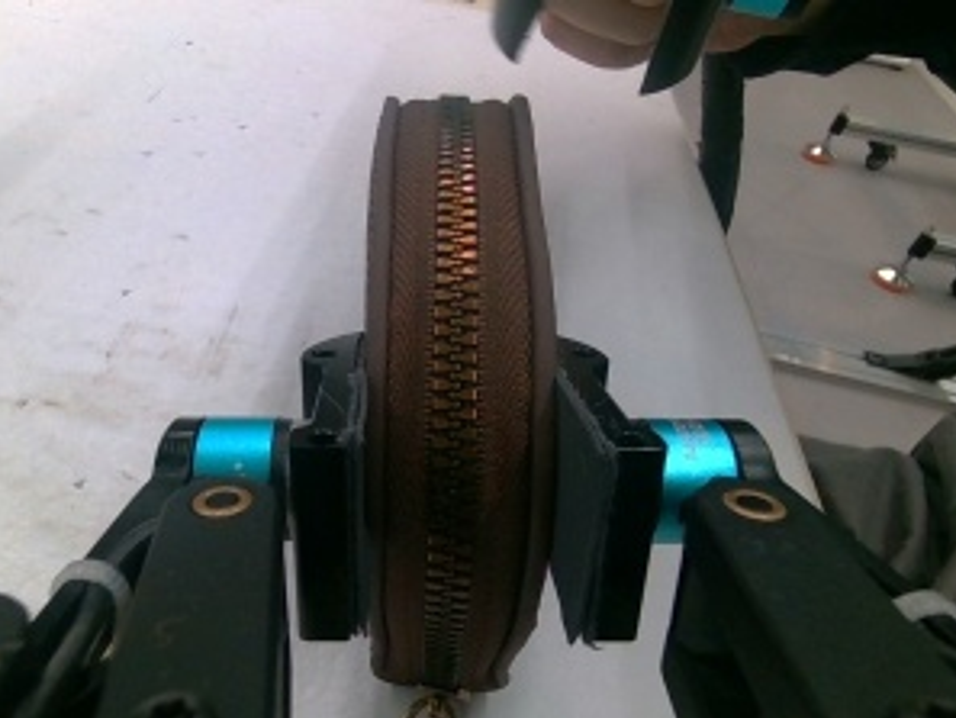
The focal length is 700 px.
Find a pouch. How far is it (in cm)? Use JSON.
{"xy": [452, 387], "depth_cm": 8.9}
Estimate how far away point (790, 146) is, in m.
2.093
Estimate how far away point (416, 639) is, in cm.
9.8
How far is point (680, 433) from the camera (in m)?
0.085
